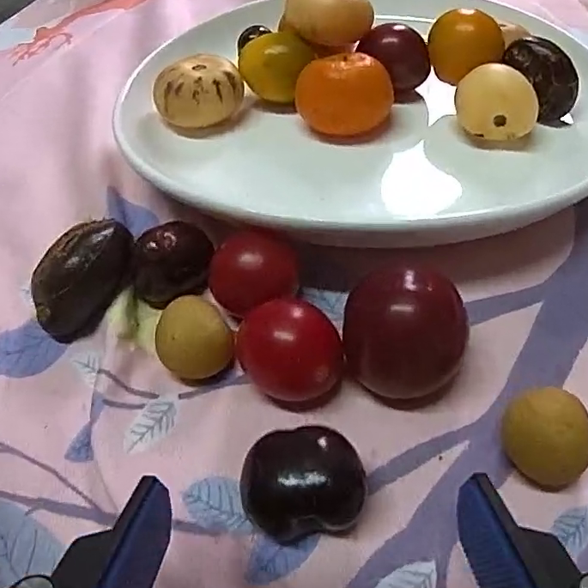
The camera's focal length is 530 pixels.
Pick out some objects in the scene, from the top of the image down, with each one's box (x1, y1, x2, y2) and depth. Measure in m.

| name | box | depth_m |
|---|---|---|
| dark cherry | [357, 22, 431, 93] | 0.229 |
| dark cherry | [502, 36, 579, 124] | 0.211 |
| orange tangerine | [295, 52, 394, 137] | 0.213 |
| pale yellow fruit | [153, 53, 245, 130] | 0.225 |
| pale yellow fruit | [455, 64, 539, 142] | 0.205 |
| dark cherry | [31, 219, 134, 342] | 0.174 |
| dark cherry | [132, 221, 215, 309] | 0.182 |
| red cherry tomato | [209, 230, 299, 318] | 0.169 |
| dark cherry | [342, 265, 469, 402] | 0.144 |
| pale yellow fruit | [155, 295, 234, 382] | 0.161 |
| red cherry tomato | [236, 299, 343, 403] | 0.150 |
| dark cherry | [240, 426, 367, 544] | 0.130 |

